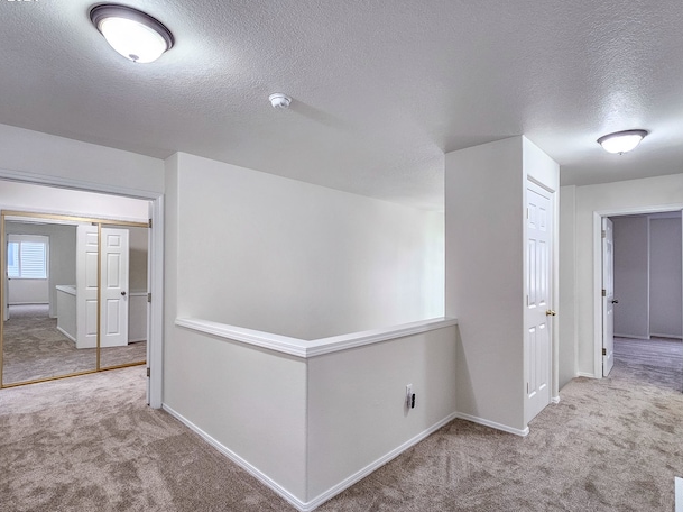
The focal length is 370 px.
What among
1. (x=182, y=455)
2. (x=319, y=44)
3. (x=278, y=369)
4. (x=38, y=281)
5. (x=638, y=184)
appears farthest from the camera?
(x=38, y=281)

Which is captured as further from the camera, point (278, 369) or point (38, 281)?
point (38, 281)

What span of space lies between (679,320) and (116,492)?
860 centimetres

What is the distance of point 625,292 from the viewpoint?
6777mm

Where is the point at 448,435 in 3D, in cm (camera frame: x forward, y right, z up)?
(277, 81, -136)

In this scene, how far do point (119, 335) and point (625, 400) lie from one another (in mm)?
6252

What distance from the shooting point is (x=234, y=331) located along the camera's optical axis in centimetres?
243

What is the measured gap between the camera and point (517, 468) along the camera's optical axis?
2299 millimetres

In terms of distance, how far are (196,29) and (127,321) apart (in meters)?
4.95

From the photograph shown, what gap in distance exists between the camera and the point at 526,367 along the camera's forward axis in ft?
9.22

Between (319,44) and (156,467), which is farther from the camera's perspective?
(156,467)

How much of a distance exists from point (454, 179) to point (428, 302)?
368 cm

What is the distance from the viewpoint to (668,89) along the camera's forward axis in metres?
2.02

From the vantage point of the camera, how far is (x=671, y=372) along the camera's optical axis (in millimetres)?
4436

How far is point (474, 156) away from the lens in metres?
3.06

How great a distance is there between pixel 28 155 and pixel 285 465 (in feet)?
9.43

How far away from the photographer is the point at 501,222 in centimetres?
288

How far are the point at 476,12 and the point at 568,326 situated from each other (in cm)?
409

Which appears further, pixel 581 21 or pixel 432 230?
pixel 432 230

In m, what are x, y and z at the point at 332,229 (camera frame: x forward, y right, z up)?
(4.69, -0.11, 0.34)

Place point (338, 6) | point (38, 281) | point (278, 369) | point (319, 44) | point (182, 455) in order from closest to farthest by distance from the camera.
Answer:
1. point (338, 6)
2. point (319, 44)
3. point (278, 369)
4. point (182, 455)
5. point (38, 281)

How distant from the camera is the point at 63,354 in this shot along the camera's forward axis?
516cm

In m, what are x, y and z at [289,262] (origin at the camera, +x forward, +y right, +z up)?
(4.14, -0.58, -0.07)
